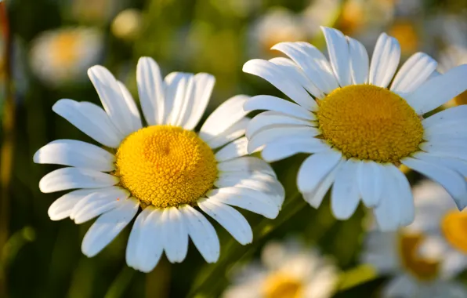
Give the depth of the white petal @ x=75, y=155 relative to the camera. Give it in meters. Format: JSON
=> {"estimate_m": 0.163}
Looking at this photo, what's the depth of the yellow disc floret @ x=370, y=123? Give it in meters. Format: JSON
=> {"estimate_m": 0.165}
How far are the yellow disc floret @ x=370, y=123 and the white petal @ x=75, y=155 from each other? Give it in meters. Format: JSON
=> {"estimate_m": 0.054}
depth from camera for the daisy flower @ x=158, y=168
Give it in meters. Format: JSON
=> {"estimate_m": 0.164}
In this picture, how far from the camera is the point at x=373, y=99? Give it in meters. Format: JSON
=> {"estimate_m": 0.168}
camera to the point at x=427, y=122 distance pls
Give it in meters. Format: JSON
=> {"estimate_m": 0.174}
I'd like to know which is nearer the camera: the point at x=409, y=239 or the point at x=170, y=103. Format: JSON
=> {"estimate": "point at x=170, y=103"}
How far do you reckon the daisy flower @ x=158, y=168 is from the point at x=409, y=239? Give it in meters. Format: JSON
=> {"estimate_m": 0.103}
